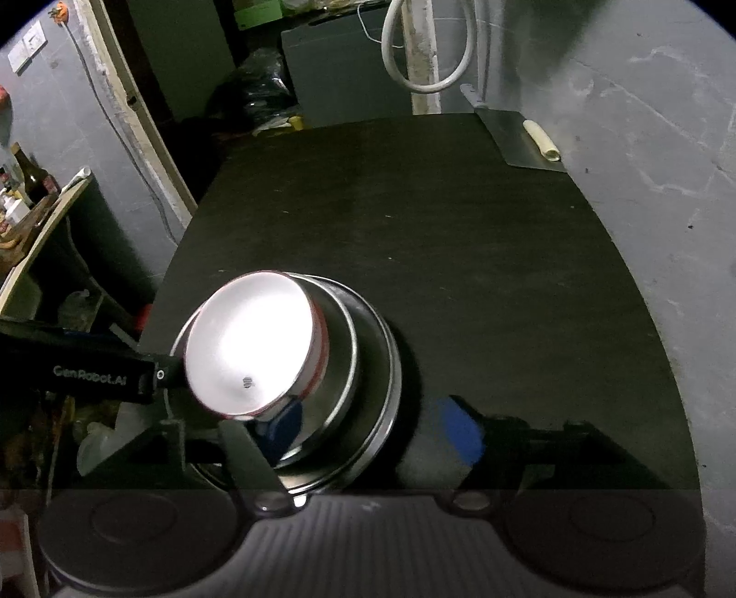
The spot at pixel (499, 326) from the spot at pixel (392, 121), distance? [centimeters] Just the number.
38.3

the depth at the spot at pixel (606, 405)? [centimeters] Just the number.
19.4

Range to the spot at pixel (392, 121)? [centimeters] Just the number.
46.9

Compare the depth of the spot at pixel (321, 123) and the spot at pixel (223, 188); which is closer to the camera?
spot at pixel (223, 188)

